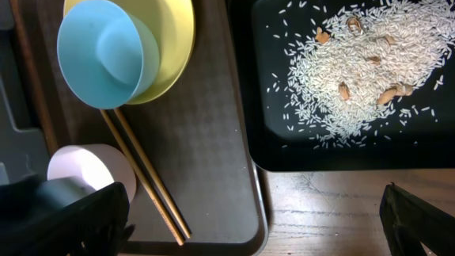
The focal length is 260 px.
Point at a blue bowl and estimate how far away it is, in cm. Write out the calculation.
Position in the image: (106, 44)
Endpoints: (66, 16), (142, 92)
Size in the image = sqrt((142 - 66)^2 + (92 - 16)^2) = 107 px
Real size ≈ 12.2 cm
Distance from the camera = focal length * real size / size in the image = 260 * 12.2 / 107 = 29.6 cm
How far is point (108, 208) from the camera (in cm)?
8.1
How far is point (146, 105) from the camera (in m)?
0.335
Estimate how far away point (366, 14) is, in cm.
24.4
